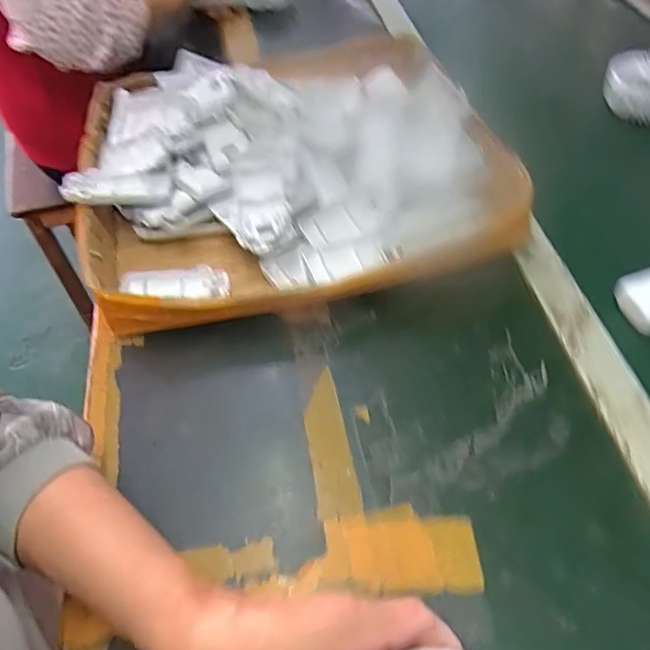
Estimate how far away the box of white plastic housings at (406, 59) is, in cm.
55.7
